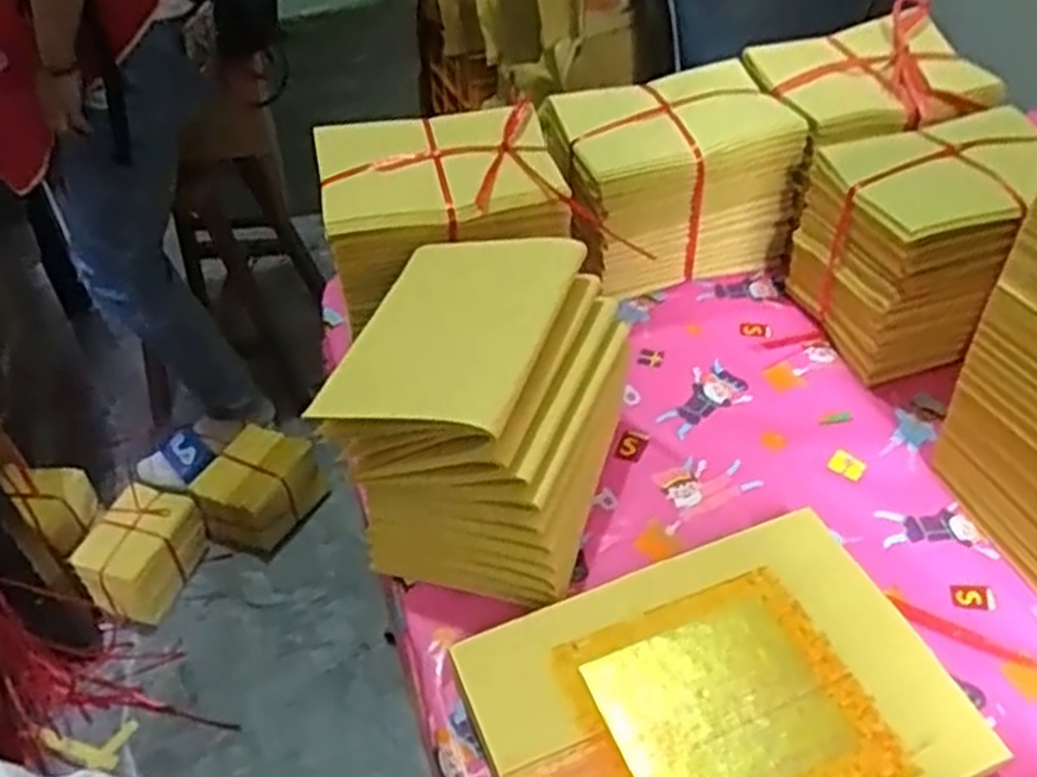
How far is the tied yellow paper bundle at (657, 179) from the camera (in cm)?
69.9
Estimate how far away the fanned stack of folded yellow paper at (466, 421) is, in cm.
53.1
